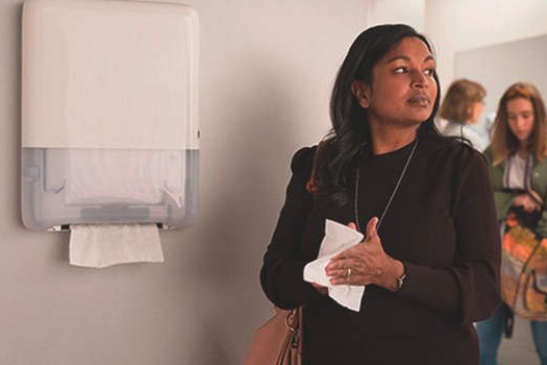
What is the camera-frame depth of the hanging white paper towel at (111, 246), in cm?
195.9
